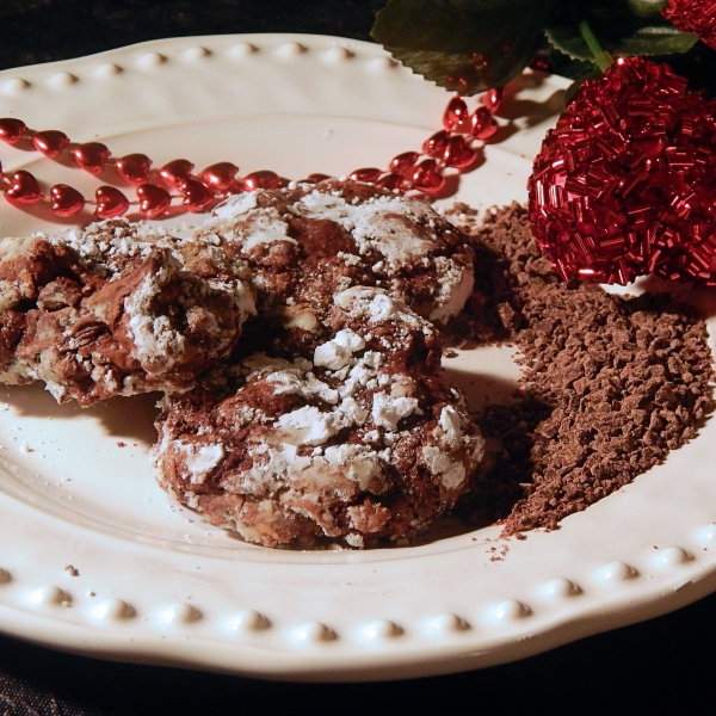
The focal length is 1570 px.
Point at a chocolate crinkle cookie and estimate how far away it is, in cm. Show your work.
Position in the image: (325, 434)
Edge pixels: (160, 473), (463, 401)
Apparent span = sqrt((463 - 160)**2 + (473 - 401)**2) = 311 px
Actual span ~ 6.1 cm
Depth = focal length * actual span / apparent span = 1570 * 6.1 / 311 = 30.8 cm
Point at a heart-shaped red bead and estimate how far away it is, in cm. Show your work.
Position in the image: (263, 180)
Edge pixels: (244, 181), (285, 180)
Apparent span = sqrt((285 - 244)**2 + (181 - 180)**2) = 41 px
Actual span ~ 1.0 cm
Depth = focal length * actual span / apparent span = 1570 * 1.0 / 41 = 38.3 cm
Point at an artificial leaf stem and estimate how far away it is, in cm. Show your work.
Position in the image: (596, 47)
Edge pixels: (581, 22), (608, 68)
Apparent span = sqrt((608 - 581)**2 + (68 - 22)**2) = 53 px
Actual span ~ 1.3 cm
Depth = focal length * actual span / apparent span = 1570 * 1.3 / 53 = 38.5 cm
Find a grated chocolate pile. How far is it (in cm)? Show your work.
Position in the image: (578, 380)
Edge pixels: (520, 208), (602, 497)
Apparent span = sqrt((602 - 520)**2 + (497 - 208)**2) = 300 px
Actual span ~ 6.4 cm
Depth = focal length * actual span / apparent span = 1570 * 6.4 / 300 = 33.5 cm
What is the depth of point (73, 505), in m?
0.319
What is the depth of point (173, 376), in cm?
30.5
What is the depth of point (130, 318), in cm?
30.2
